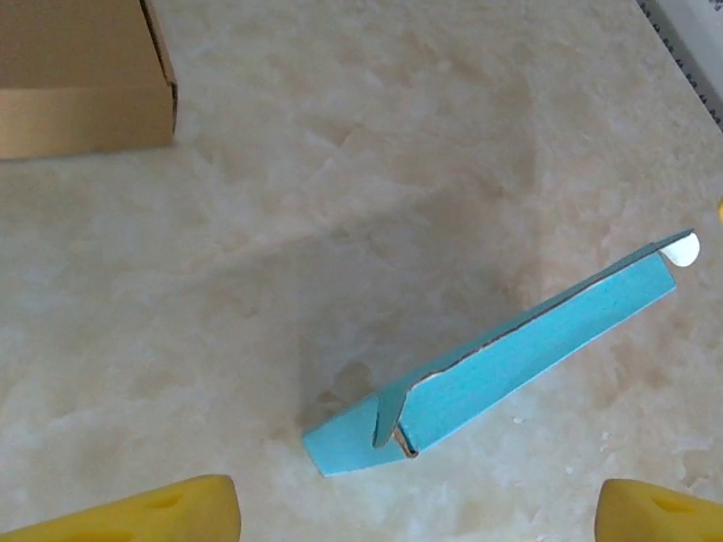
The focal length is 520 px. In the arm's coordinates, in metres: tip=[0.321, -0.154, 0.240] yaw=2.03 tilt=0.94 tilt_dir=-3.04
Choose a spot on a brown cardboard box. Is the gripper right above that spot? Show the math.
Brown cardboard box: at (86, 71)
Where the gripper would land: (237, 520)
Offset right in the image ~ -0.117 m
Offset up in the image ~ 0.219 m
Image right, in the arm's axes = (cos(yaw), sin(yaw)) = (cos(2.03), sin(2.03)) = (-0.443, 0.896)
Image up, in the arm's axes = (-sin(yaw), cos(yaw)) = (-0.896, -0.443)
Move = offset right * image right + offset up * image up = -0.117 * (-0.443, 0.896) + 0.219 * (-0.896, -0.443) = (-0.144, -0.202) m
Goal = tip + move = (0.321, -0.154) + (-0.144, -0.202) = (0.177, -0.356) m
Distance to move = sqrt((-0.144)**2 + (-0.202)**2) = 0.248 m
Lined up (within 0.02 m)? 0.248 >= 0.02, so no
